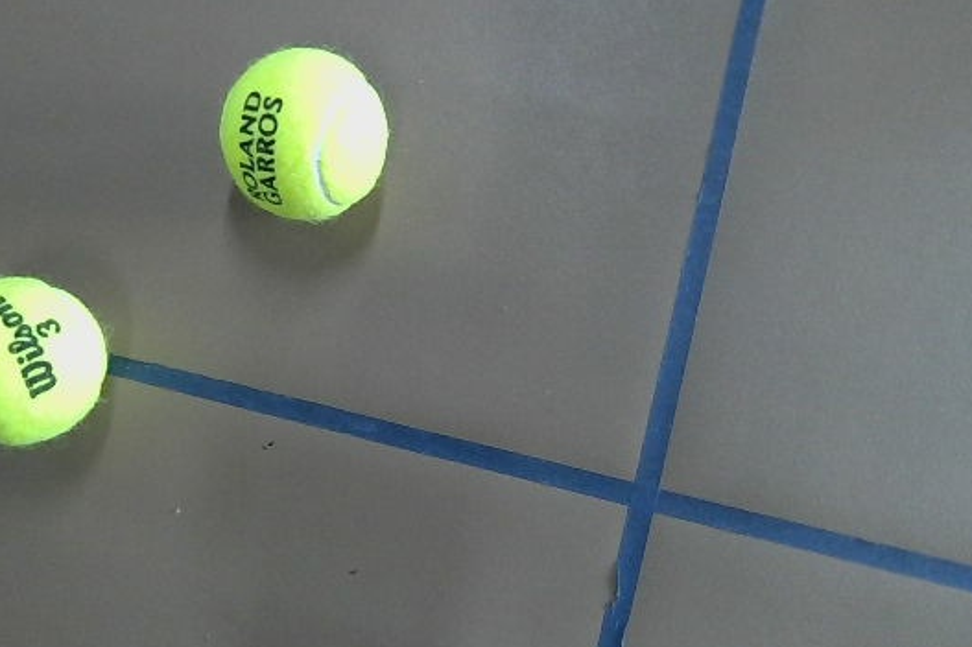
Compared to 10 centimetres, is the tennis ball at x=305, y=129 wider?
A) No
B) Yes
A
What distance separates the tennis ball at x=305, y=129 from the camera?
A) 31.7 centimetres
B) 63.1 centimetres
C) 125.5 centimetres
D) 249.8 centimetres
A
